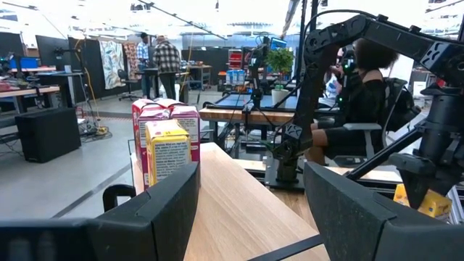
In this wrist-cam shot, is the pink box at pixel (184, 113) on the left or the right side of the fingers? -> The pink box at pixel (184, 113) lies to the gripper's left.
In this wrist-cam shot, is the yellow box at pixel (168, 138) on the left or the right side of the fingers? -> The yellow box at pixel (168, 138) lies to the gripper's left.
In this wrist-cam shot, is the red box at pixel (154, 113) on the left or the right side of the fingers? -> The red box at pixel (154, 113) lies to the gripper's left.
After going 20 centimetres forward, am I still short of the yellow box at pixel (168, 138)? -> No.
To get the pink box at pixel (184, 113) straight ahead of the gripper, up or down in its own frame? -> In the tool frame, pointing straight at the pink box at pixel (184, 113) requires the gripper to move down.
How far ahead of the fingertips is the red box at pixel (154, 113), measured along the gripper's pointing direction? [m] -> Counting only the direction the gripper points, the red box at pixel (154, 113) is ahead of the jaw tips by 0.23 metres.
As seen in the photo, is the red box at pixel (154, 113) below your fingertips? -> No.
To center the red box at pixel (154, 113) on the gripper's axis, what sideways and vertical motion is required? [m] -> To center the red box at pixel (154, 113) on the tool axis, the gripper moves 0.13 metres left and 0.04 metres down.
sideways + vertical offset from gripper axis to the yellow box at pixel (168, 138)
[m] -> The sideways and vertical offset from the gripper's axis to the yellow box at pixel (168, 138) is 0.08 metres left and 0.03 metres down.
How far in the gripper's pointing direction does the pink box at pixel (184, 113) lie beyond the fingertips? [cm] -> The remaining forward travel before the fingers are even with the pink box at pixel (184, 113) is 24 centimetres.
